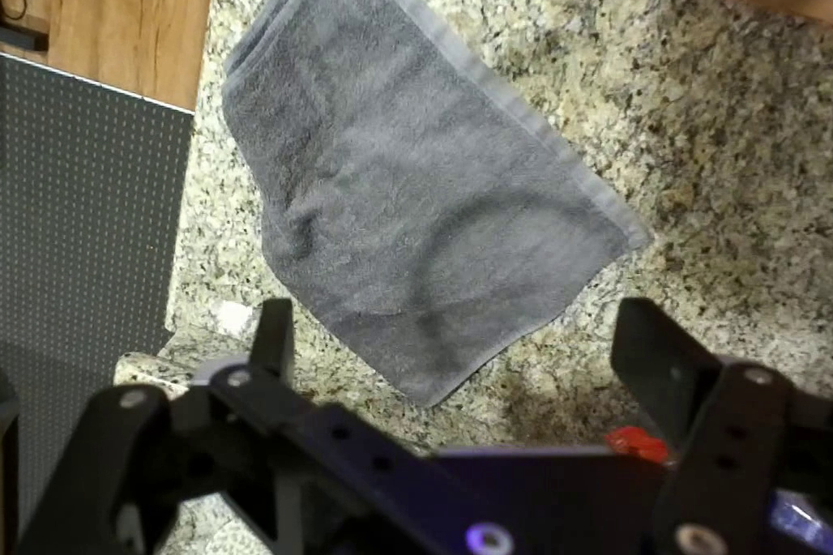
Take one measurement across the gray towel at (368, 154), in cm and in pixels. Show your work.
Real size ≈ 40.4 cm
Opposite edges: (249, 30), (536, 328)
Apparent size = √((536 − 249)² + (328 − 30)²) = 414 px
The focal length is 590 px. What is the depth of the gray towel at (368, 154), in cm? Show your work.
Distance from the camera = focal length × real size / apparent size = 590 × 40.4 / 414 = 57.6 cm
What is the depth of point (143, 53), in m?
1.486
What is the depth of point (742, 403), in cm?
10.7
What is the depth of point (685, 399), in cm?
12.9
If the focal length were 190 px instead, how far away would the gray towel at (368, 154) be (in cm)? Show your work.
Distance from the camera = focal length × real size / apparent size = 190 × 40.4 / 414 = 18.5 cm
